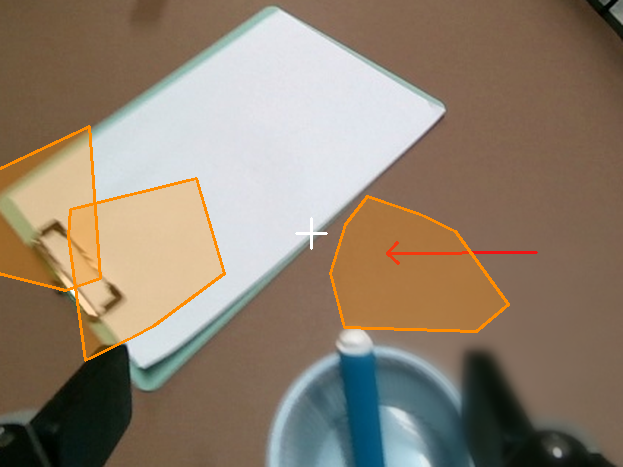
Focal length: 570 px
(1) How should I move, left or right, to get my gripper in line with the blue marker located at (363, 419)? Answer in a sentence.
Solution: With the gripper as reference, the blue marker located at (363, 419) sits to the right.
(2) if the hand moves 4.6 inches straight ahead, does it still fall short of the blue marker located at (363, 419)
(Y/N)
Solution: N
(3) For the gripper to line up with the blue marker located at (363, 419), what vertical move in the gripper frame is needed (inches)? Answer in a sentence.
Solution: In the gripper's frame, the blue marker located at (363, 419)'s up/down displacement from the approach line is 2.4 inches down.
